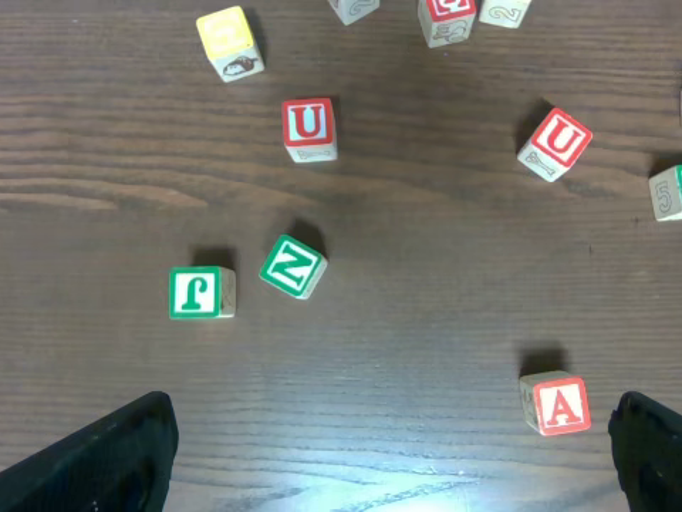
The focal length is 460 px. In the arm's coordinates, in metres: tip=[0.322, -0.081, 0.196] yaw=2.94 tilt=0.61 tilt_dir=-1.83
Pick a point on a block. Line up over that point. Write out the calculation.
Block: at (230, 44)
Spot straight below the gripper: (375, 356)
Gap right in the picture ≈ -0.095 m
Gap up in the picture ≈ 0.193 m
Picture right, in the arm's axes = (cos(yaw), sin(yaw)) = (cos(2.94), sin(2.94)) = (-0.980, 0.200)
Picture up, in the arm's axes = (-sin(yaw), cos(yaw)) = (-0.200, -0.980)
Move = gap right · picture right + gap up · picture up = -0.095 · (-0.980, 0.200) + 0.193 · (-0.200, -0.980) = (0.054, -0.208) m
Goal = tip + move = (0.322, -0.081) + (0.054, -0.208) = (0.376, -0.289) m
Distance to move = √(0.054² + (-0.208)²) = 0.215 m
Lined up already (within 0.02 m)? 0.215 ≥ 0.02, so no
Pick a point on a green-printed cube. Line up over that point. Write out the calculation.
Green-printed cube: at (293, 269)
Spot straight below the gripper: (375, 356)
Gap right in the picture ≈ -0.049 m
Gap up in the picture ≈ 0.051 m
Picture right, in the arm's axes = (cos(yaw), sin(yaw)) = (cos(2.94), sin(2.94)) = (-0.980, 0.200)
Picture up, in the arm's axes = (-sin(yaw), cos(yaw)) = (-0.200, -0.980)
Move = gap right · picture right + gap up · picture up = -0.049 · (-0.980, 0.200) + 0.051 · (-0.200, -0.980) = (0.038, -0.060) m
Goal = tip + move = (0.322, -0.081) + (0.038, -0.060) = (0.360, -0.141) m
Distance to move = √(0.038² + (-0.060)²) = 0.071 m
Lined up already (within 0.02 m)? 0.071 ≥ 0.02, so no
